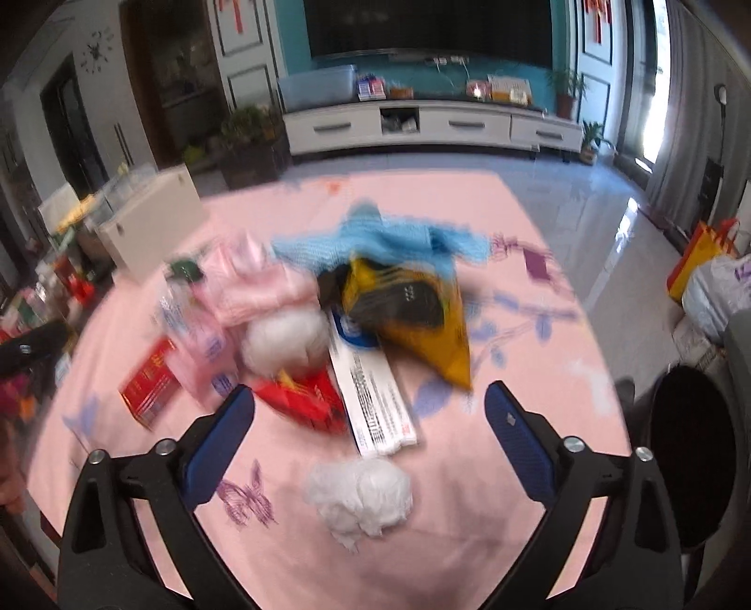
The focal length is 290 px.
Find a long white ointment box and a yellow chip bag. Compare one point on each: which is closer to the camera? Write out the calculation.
Long white ointment box: pixel (376, 399), depth ~ 20.0 cm
Yellow chip bag: pixel (423, 324), depth ~ 17.8 cm
Comparison: 17.8 < 20.0
Closer to the camera: yellow chip bag
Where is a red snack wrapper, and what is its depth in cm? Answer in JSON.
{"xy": [305, 404], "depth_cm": 16.2}
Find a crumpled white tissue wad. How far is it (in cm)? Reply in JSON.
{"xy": [362, 493], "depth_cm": 14.1}
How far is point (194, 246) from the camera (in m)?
0.407
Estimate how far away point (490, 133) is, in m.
1.528
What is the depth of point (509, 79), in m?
1.404
